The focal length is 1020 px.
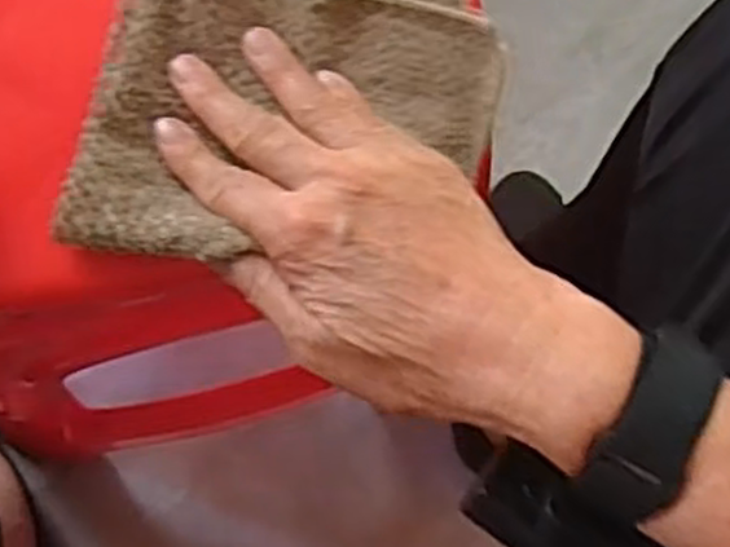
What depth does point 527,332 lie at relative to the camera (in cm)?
33.6

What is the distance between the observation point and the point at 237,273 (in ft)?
1.221

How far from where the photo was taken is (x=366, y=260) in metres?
0.344

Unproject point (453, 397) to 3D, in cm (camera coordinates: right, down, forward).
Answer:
(2.8, 3.9, 33.9)

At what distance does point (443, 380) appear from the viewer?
0.337 meters

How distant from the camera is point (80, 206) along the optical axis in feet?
1.239

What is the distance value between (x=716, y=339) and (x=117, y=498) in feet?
1.766

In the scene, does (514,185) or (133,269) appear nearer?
(133,269)

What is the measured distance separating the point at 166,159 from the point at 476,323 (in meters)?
0.142

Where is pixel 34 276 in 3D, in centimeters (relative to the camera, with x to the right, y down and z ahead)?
(-13.5, 0.1, 40.9)

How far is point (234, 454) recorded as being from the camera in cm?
83.9

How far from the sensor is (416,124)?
411 mm

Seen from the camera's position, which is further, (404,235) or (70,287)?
(70,287)

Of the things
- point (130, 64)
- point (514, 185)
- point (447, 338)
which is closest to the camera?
point (447, 338)

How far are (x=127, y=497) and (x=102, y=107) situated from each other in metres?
0.491

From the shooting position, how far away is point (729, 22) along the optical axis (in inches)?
17.35

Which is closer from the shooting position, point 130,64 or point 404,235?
point 404,235

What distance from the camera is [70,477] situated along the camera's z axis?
80.1 centimetres

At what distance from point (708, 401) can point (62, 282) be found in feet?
0.803

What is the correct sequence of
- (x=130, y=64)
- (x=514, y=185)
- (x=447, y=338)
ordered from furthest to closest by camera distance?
(x=514, y=185) > (x=130, y=64) > (x=447, y=338)

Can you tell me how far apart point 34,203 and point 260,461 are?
477mm

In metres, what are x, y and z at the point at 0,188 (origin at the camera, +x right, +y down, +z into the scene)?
(-0.148, -0.034, 0.404)
